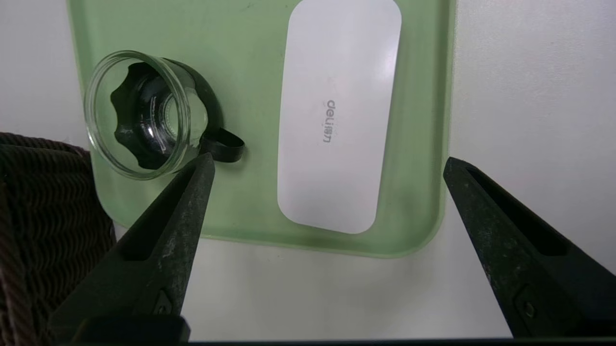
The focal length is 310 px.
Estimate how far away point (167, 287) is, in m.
0.076
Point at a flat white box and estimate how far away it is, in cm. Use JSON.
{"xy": [337, 120], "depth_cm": 17.0}
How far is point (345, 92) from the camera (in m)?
0.167
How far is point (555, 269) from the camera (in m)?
0.069
